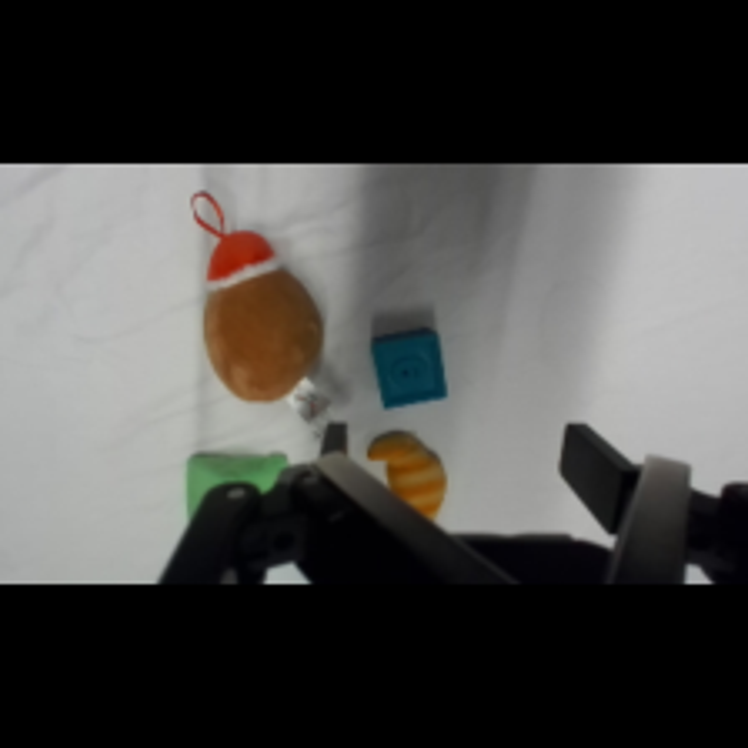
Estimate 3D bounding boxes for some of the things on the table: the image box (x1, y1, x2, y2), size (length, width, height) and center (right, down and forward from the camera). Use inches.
1. brown plush toy: [194, 194, 324, 401]; [6.4, 3.2, 3.3]; [-3.5, -2.7, 12.9] in
2. orange striped croissant toy: [367, 434, 447, 521]; [3.5, 2.0, 0.9]; [1.5, 3.7, 15.5] in

